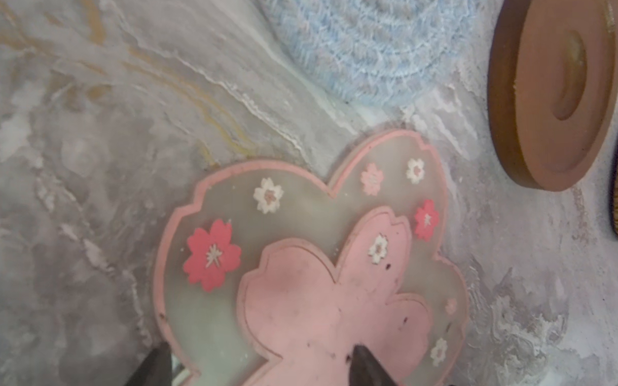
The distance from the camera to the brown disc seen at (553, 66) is 7 inches.
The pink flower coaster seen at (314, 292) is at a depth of 5 inches.
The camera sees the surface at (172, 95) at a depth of 3 inches.
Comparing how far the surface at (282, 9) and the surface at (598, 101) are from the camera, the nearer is the surface at (282, 9).
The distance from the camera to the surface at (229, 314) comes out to 4 inches.
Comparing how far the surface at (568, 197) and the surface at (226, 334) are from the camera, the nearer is the surface at (226, 334).
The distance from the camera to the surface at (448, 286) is 7 inches.
